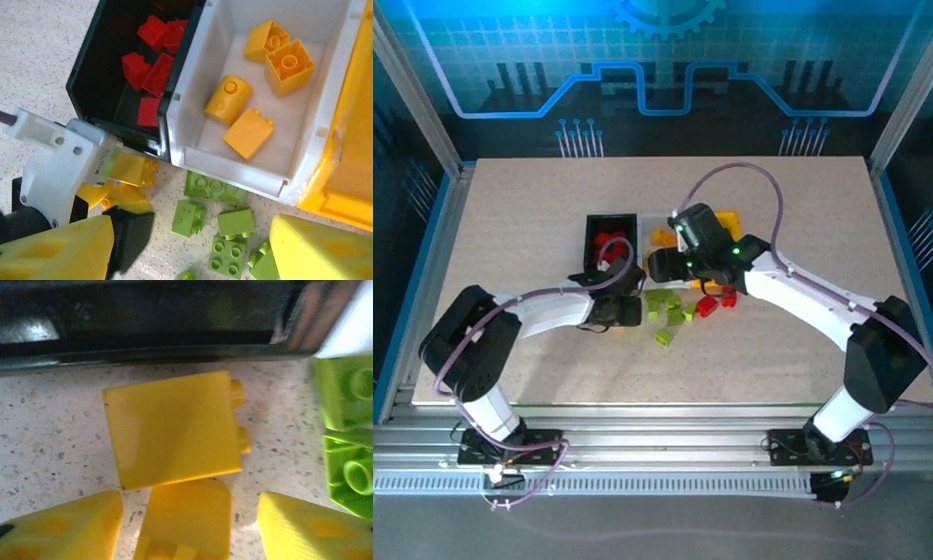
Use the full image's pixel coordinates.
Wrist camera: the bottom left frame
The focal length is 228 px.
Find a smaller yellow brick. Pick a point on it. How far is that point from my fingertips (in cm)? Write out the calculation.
Where the fingertips would meet: at (189, 503), depth ~ 9.3 cm
Smaller yellow brick: at (183, 519), depth ~ 7.7 cm
Forward = object depth - fingertip depth = 7.7 - 9.3 = -1.6 cm
Right of the fingertips ~ -0.2 cm
Down from the fingertips ~ 0.0 cm
Distance = sqrt(forward**2 + right**2 + down**2) = sqrt((-1.6)**2 + (-0.2)**2 + 0.0**2) = 1.6 cm
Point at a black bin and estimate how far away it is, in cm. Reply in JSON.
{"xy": [146, 315], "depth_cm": 5.9}
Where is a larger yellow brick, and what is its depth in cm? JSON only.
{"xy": [175, 429], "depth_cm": 6.8}
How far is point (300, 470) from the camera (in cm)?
10.5
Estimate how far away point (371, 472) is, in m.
0.083
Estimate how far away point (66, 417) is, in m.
0.097
